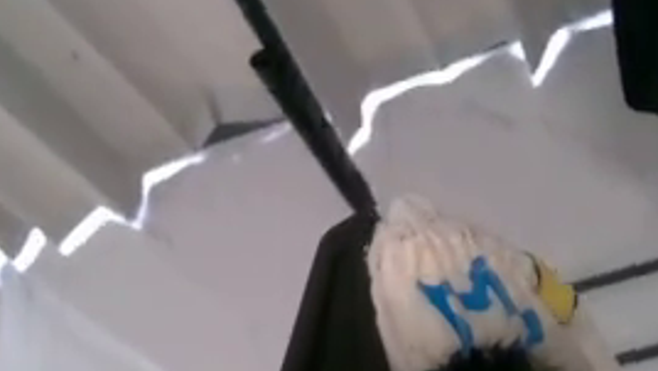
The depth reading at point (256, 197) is 1.67 m.
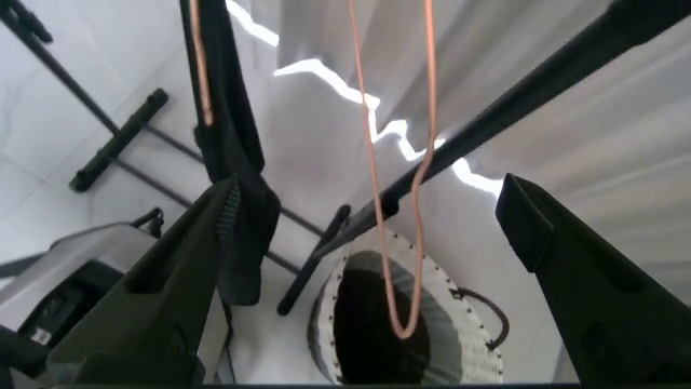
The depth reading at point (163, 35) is 1.19 m.
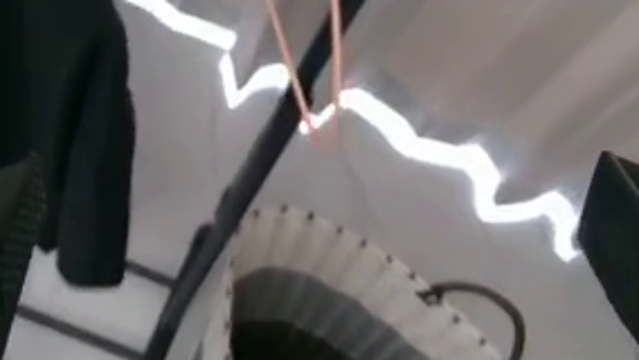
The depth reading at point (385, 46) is 1.34 m.
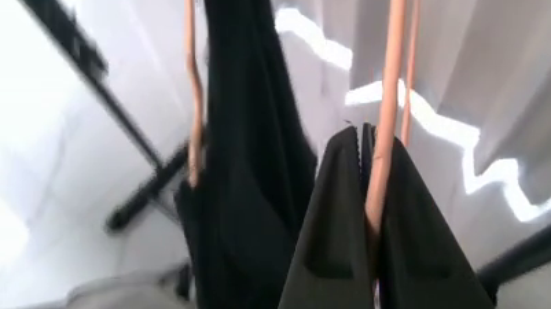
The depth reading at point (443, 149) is 1.17 m.
